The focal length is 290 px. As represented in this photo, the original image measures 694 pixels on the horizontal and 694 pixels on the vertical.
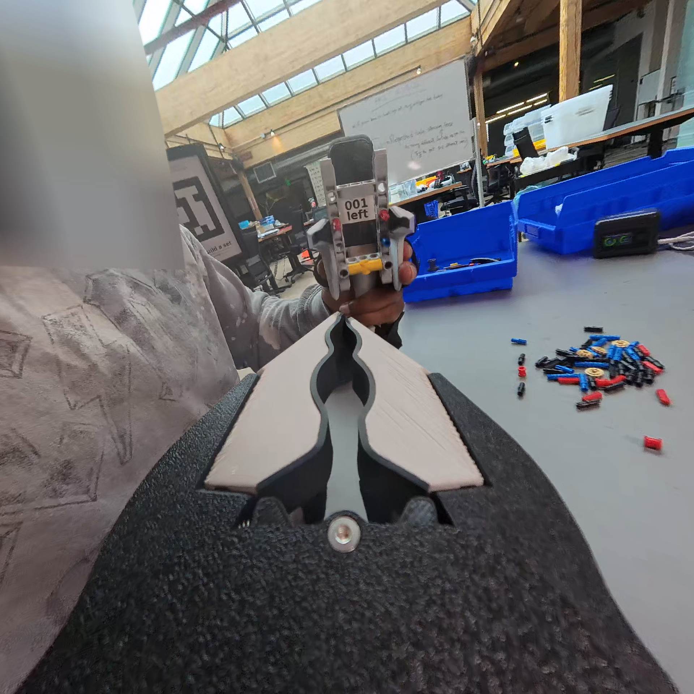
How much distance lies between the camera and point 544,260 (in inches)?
21.65

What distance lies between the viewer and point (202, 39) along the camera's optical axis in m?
4.84

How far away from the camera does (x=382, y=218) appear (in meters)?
0.19

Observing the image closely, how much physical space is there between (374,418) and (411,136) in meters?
2.63

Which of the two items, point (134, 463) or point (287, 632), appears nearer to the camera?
point (287, 632)

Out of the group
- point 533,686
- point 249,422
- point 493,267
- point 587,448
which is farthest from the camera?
point 493,267

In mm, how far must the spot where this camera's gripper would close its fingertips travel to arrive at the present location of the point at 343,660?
127

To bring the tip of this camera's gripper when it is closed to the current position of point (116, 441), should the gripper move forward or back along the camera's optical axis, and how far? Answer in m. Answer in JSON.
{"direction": "forward", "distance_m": 0.048}

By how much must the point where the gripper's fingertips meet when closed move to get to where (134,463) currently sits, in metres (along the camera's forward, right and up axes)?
(0.055, -0.152, -0.097)

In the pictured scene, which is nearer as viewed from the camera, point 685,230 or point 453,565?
point 453,565

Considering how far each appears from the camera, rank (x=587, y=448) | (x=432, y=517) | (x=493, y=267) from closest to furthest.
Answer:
(x=432, y=517), (x=587, y=448), (x=493, y=267)

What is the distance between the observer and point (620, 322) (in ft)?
1.05

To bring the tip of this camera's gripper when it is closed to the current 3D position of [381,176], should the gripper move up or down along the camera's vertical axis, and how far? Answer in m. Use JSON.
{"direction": "up", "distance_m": 0.089}

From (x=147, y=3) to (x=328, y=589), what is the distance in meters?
7.06

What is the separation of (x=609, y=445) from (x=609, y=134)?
3402 mm

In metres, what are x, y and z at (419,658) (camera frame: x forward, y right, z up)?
(0.039, 0.010, -0.042)

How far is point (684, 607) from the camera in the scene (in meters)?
0.13

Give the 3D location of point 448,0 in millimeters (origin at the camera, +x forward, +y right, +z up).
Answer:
(3948, 1375, 4703)

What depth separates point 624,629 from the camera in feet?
0.15

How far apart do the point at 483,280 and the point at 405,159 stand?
2187mm

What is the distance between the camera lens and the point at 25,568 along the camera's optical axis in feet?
0.48

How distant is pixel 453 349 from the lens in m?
0.37

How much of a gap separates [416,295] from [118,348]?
0.45 m

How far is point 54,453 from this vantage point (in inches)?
6.63

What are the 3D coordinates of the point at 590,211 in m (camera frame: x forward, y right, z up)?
(0.501, 0.418, 0.233)

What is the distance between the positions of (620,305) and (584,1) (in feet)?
27.01

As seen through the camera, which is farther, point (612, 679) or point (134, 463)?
point (134, 463)
